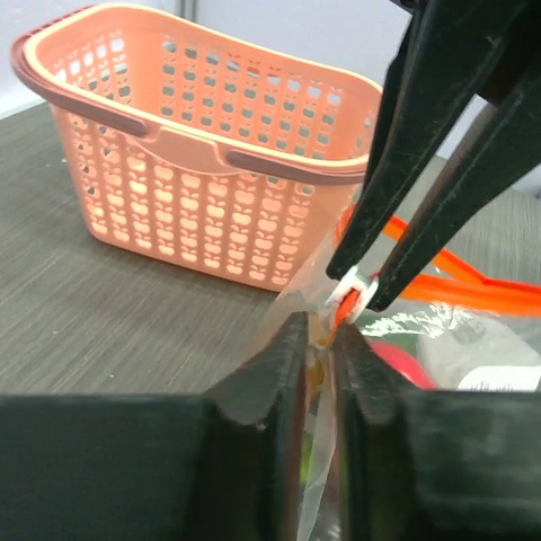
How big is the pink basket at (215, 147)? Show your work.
True size ≈ 22.6 cm
Edge pixels: (47, 100), (350, 196)
Size in the image = √((350 - 47)² + (196 - 100)²) = 318 px
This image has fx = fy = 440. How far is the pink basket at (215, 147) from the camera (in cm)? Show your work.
Depth = focal length · true size / size in the image = 440 · 22.6 / 318 = 31.3 cm
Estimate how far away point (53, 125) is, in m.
0.548
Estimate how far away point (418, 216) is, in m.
0.114
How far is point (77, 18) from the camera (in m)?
0.370
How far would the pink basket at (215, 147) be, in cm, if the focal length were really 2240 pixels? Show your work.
Depth = focal length · true size / size in the image = 2240 · 22.6 / 318 = 159.2 cm
